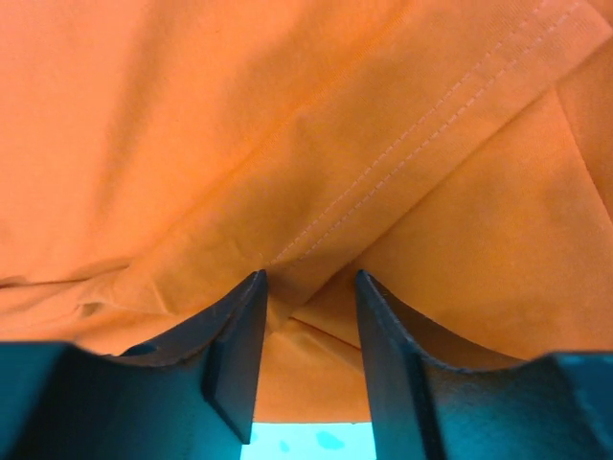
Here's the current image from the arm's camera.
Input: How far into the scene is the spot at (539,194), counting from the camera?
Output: Approx. 12.6 centimetres.
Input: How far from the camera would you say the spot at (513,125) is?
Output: Approx. 12.1 centimetres.
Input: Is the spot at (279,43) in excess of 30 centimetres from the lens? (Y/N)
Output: N.
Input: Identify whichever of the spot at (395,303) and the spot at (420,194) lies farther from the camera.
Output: The spot at (420,194).
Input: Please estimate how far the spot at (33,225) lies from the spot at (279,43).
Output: Approx. 14.5 centimetres.
